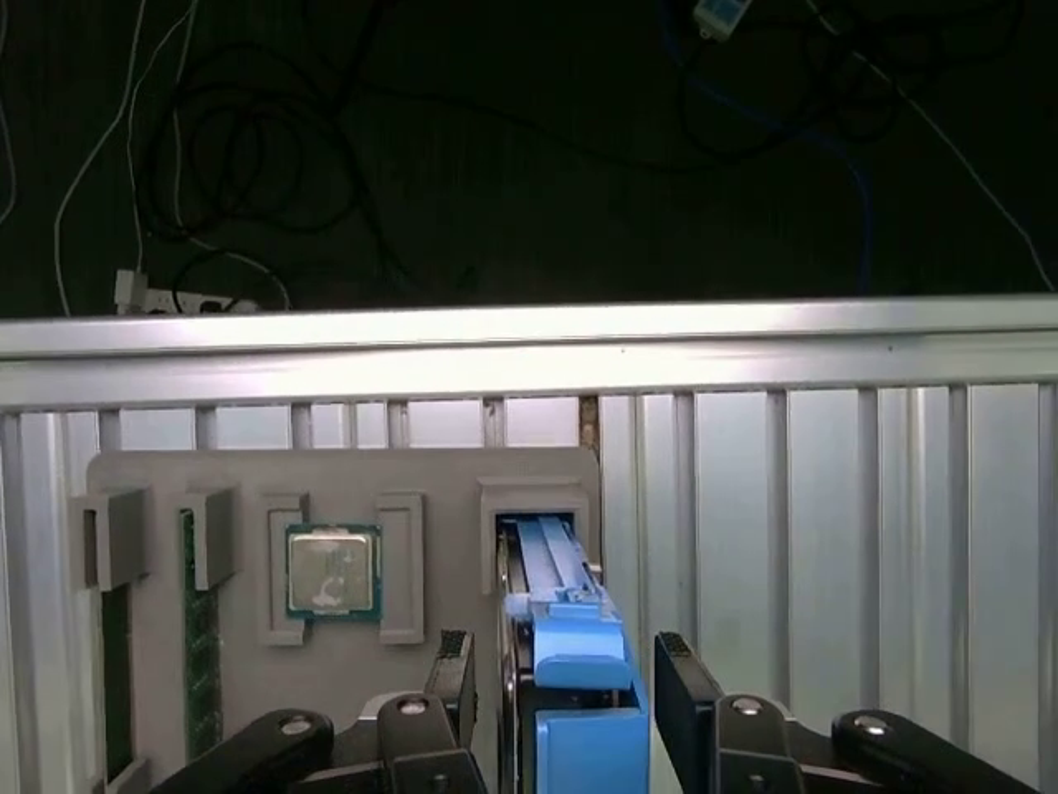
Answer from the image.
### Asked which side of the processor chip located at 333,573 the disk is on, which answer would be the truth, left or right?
right

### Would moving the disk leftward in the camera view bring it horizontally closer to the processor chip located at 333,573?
yes

